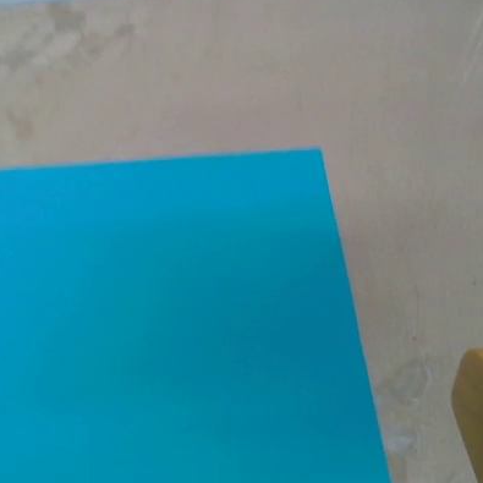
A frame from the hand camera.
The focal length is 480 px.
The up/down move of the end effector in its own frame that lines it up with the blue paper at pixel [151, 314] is 7.6 cm down.
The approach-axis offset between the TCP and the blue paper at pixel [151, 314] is 10.4 cm.
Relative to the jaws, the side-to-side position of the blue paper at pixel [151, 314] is 2.9 cm to the left.
